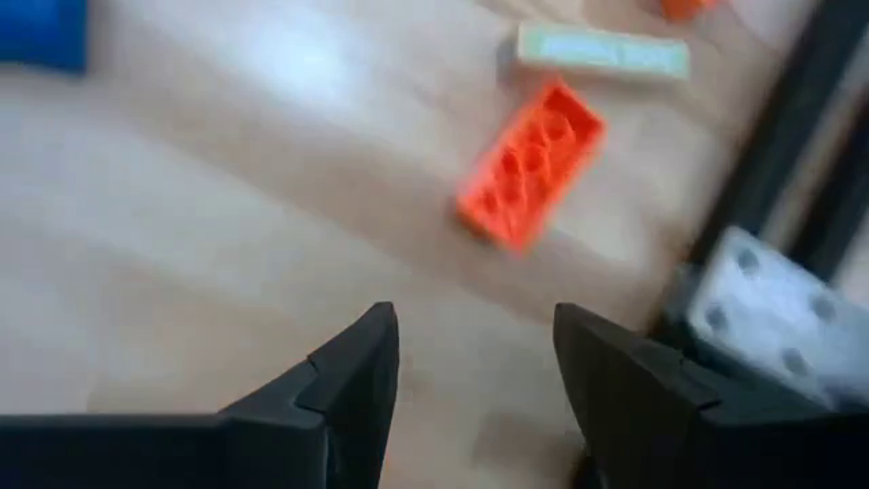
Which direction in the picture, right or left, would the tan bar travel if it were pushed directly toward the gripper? left
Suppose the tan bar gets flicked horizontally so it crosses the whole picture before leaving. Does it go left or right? left
